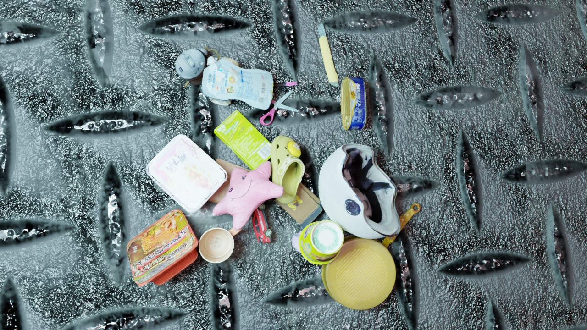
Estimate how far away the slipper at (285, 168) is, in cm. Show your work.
Edge pixels: (284, 135), (290, 206)
Actual size across the view ≈ 18.4 cm
Size in the image = √((290 − 284)² + (206 − 135)²) = 71 px
Focal length ≈ 420 px
Depth = focal length × actual size ÷ size in the image = 420 × 18.4 ÷ 71 = 108.8 cm
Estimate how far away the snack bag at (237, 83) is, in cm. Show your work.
Edge pixels: (202, 75), (273, 89)
Actual size across the view ≈ 18.7 cm
Size in the image = √((273 − 202)² + (89 − 75)²) = 72 px
Depth = focal length × actual size ÷ size in the image = 420 × 18.7 ÷ 72 = 109.1 cm
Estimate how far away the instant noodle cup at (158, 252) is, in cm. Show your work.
Edge pixels: (131, 273), (192, 229)
Actual size across the view ≈ 17.9 cm
Size in the image = √((192 − 131)² + (273 − 229)²) = 75 px
Depth = focal length × actual size ÷ size in the image = 420 × 17.9 ÷ 75 = 100.2 cm
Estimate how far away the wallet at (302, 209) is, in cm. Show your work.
Edge pixels: (276, 199), (304, 226)
Actual size across the view ≈ 10.6 cm
Size in the image = √((304 − 276)² + (226 − 199)²) = 39 px
Depth = focal length × actual size ÷ size in the image = 420 × 10.6 ÷ 39 = 114.2 cm
